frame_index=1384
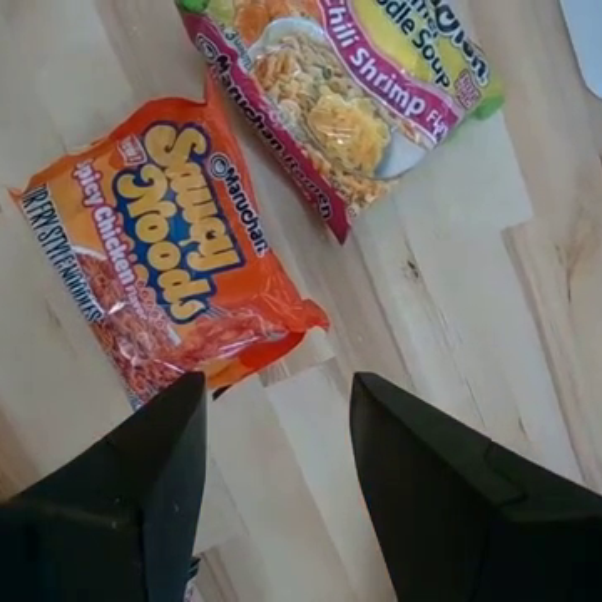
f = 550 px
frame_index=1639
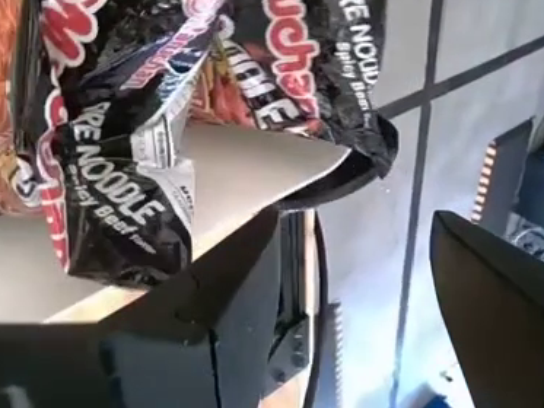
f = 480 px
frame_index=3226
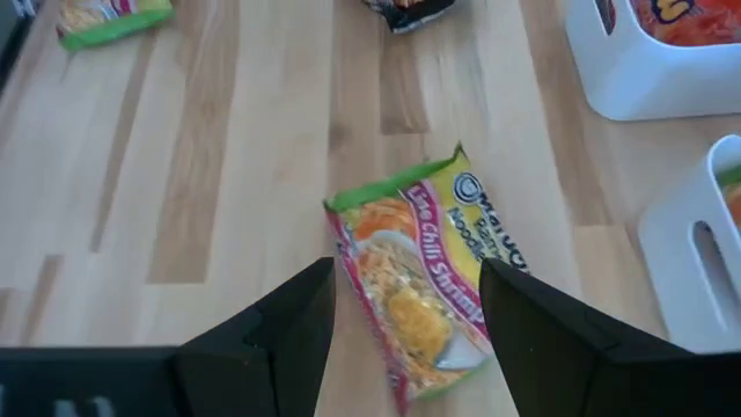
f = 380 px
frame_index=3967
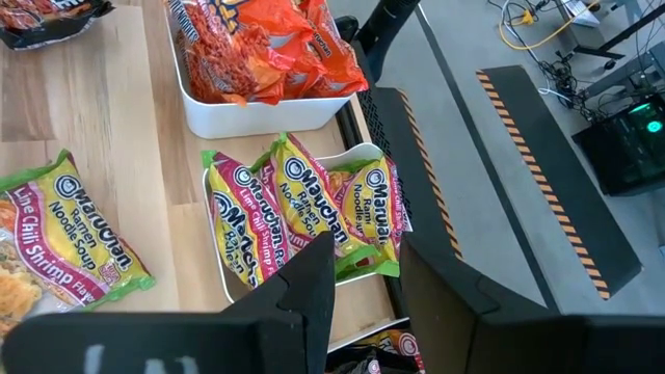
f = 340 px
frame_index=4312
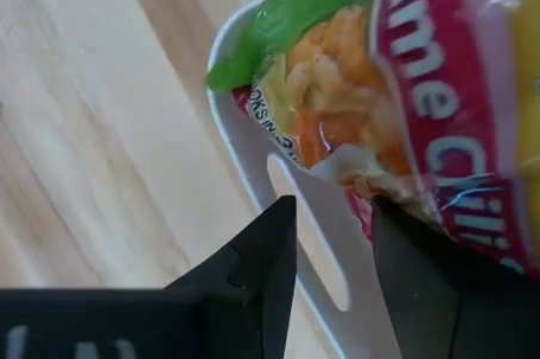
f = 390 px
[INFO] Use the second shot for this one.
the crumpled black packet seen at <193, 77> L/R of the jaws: left
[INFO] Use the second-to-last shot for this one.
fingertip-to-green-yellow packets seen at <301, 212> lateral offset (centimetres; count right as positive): -4.4
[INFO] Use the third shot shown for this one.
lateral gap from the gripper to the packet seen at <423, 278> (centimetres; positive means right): +1.7
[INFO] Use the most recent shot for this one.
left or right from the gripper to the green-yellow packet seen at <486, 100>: right
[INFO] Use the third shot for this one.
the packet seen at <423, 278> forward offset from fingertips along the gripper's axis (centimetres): 9.6
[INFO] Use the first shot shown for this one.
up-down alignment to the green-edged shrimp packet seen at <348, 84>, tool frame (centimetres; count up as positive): +6.3
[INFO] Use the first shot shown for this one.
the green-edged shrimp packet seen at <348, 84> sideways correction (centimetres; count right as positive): +4.0
